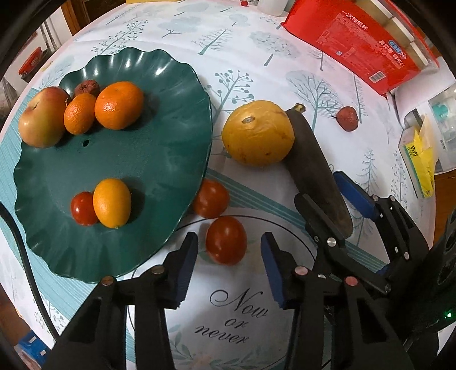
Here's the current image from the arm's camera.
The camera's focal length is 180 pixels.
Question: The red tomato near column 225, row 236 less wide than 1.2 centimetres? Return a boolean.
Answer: False

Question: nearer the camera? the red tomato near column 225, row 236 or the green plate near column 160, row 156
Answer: The red tomato.

